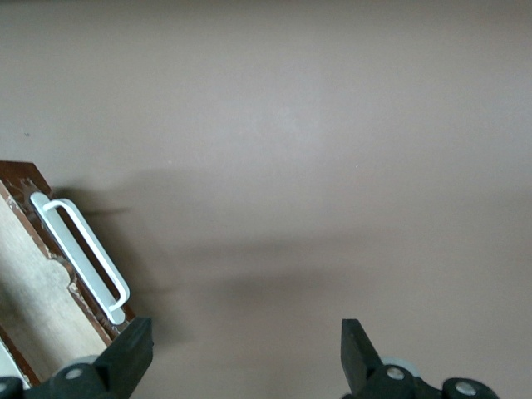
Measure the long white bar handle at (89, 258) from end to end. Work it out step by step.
Actual span ≈ 17.6 cm
Opposite edges: (51, 200), (121, 306)
Span in pixels = √((121 - 51)² + (306 - 200)²) = 127 px
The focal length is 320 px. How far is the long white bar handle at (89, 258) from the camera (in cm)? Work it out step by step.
Depth = focal length × actual span / span in pixels = 320 × 17.6 / 127 = 44.3 cm
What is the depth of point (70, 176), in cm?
58.6
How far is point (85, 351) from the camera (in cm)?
48.3
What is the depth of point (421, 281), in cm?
60.2
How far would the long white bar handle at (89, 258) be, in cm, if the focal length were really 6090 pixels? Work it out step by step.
Depth = focal length × actual span / span in pixels = 6090 × 17.6 / 127 = 844.0 cm
